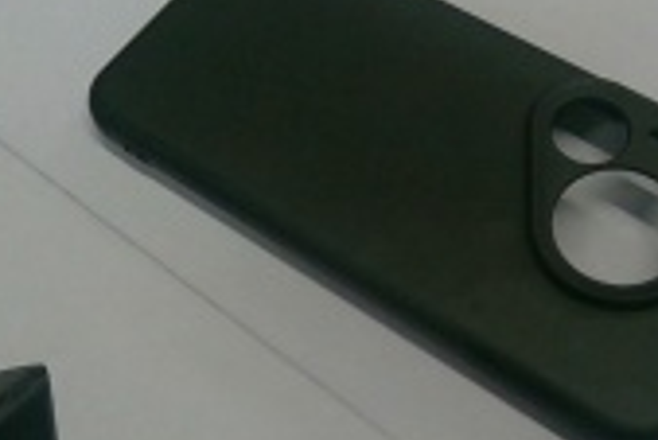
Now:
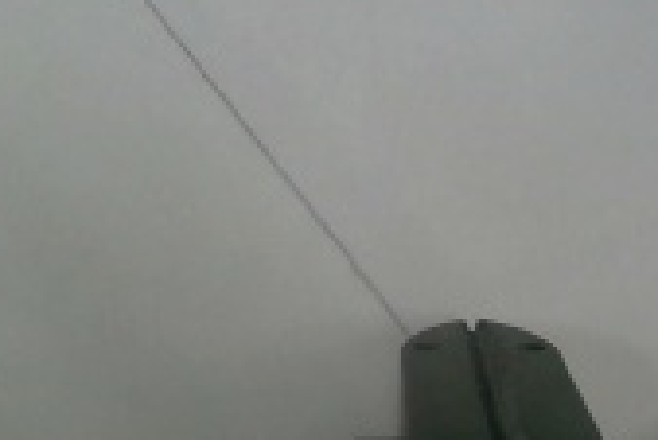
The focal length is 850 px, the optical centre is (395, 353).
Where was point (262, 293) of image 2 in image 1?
[25, 227]
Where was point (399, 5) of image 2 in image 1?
[83, 82]
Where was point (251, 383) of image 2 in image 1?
[23, 271]
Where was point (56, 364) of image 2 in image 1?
out of view
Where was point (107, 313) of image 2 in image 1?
out of view
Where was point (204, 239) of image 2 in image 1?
out of view
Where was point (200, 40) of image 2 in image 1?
out of view
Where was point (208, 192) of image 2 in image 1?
out of view
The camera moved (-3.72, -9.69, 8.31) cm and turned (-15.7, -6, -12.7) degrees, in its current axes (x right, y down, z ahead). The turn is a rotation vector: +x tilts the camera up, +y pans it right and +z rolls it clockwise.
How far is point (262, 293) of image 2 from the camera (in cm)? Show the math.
Same point in image 1: (25, 227)
Lens distortion: small
Corrected for the turn = (25, 227) rotated by (15.7, 6, 12.7) degrees = (162, -92)
Shift in y = -92 - 293 = -385 px
Pixels from centre = -92 - 353 = -445 px
Depth = (focal length × move down - pixels from centre × move ahead) / shift = (850 × (-9.69) - (-445) × 8.31) / (-385) = (-8236.5 - (-3697.95)) / (-385) = -4538.55 / (-385) = 11.8 cm
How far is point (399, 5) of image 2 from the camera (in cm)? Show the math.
Same point in image 1: (83, 82)
Lens distortion: small
Corrected for the turn = (83, 82) rotated by (15.7, 6, 12.7) degrees = (244, -255)
Shift in y = -255 - 5 = -260 px
Pixels from centre = -255 - 353 = -608 px
Depth = (focal length × move down - pixels from centre × move ahead) / shift = (850 × (-9.69) - (-608) × 8.31) / (-260) = (-8236.5 - (-5052.48)) / (-260) = -3184.02 / (-260) = 12.2 cm
